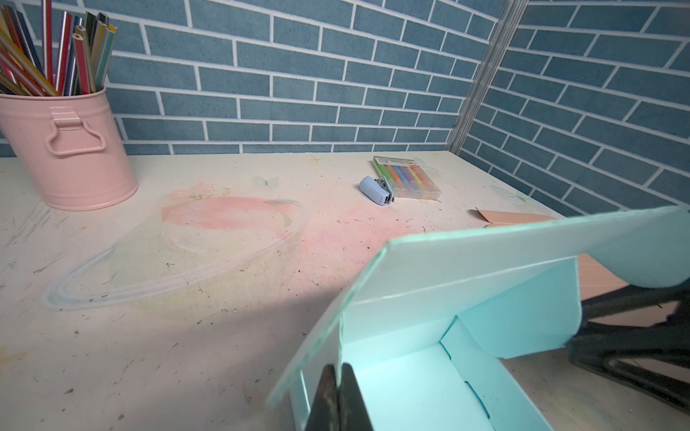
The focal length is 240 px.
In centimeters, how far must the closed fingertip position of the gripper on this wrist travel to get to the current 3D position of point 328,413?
2.6

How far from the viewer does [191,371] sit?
0.607 feet

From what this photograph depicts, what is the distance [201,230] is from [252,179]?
0.472 feet

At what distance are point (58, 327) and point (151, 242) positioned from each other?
0.338 ft

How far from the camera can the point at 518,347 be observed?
164 mm

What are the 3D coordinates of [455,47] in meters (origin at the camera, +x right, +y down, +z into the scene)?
(0.302, -0.445, 0.611)

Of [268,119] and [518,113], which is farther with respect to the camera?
[518,113]

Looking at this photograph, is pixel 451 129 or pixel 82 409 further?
pixel 451 129

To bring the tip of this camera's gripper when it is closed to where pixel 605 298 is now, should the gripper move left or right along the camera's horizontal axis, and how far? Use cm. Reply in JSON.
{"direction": "right", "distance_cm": 14.9}

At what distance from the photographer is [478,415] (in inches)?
7.62

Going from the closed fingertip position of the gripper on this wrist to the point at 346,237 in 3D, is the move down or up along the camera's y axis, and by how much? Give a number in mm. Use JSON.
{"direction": "up", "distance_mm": 47}

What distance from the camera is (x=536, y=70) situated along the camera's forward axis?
59.4 centimetres

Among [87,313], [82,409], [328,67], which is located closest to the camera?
[82,409]

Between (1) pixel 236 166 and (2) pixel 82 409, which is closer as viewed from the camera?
(2) pixel 82 409

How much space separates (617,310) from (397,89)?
60.7 centimetres

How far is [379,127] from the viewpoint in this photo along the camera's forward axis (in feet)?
2.12

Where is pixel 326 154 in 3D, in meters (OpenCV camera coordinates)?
(-0.022, -0.171, 0.555)

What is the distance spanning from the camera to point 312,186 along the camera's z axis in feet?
1.42

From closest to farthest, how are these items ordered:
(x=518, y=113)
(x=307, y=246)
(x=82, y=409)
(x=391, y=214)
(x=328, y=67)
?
(x=82, y=409)
(x=307, y=246)
(x=391, y=214)
(x=328, y=67)
(x=518, y=113)

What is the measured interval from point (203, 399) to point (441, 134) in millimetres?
835

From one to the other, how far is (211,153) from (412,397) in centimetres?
52.3

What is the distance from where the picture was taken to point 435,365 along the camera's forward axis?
0.22 meters

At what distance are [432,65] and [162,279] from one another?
0.71 m

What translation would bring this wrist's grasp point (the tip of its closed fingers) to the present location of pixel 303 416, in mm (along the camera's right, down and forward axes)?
(-19, 53, 55)

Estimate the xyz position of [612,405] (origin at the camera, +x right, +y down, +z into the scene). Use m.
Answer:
(0.256, 0.145, 0.222)

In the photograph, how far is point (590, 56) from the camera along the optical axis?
51.3 centimetres

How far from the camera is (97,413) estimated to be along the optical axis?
0.16m
